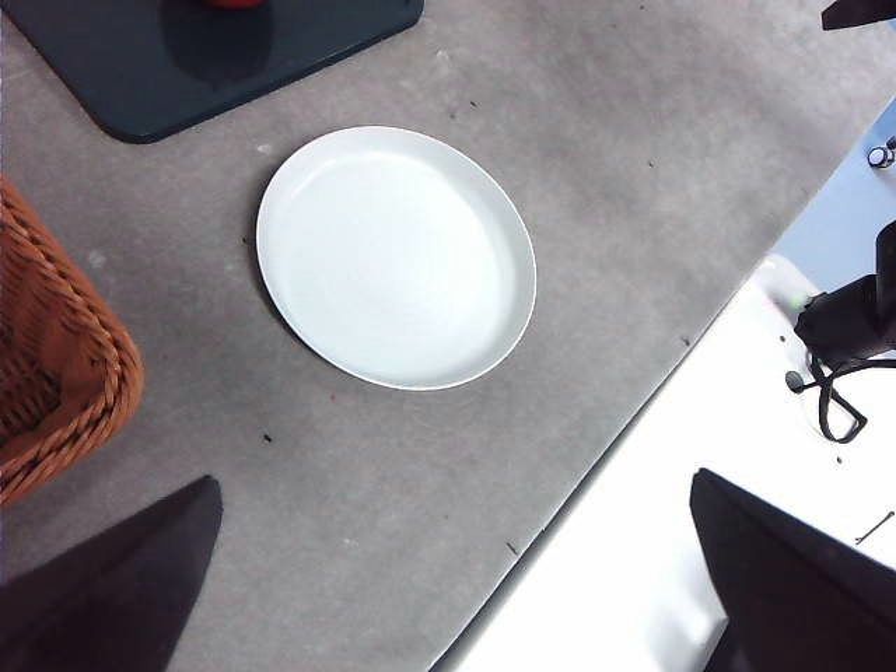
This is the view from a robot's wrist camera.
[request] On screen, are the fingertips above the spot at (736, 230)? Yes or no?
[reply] no
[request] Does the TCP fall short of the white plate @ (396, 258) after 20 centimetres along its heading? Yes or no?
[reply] yes
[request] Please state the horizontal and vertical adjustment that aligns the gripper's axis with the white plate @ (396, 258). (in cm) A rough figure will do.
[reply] left 4 centimetres / down 3 centimetres
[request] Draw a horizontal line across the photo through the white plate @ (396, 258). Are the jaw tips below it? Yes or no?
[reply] yes
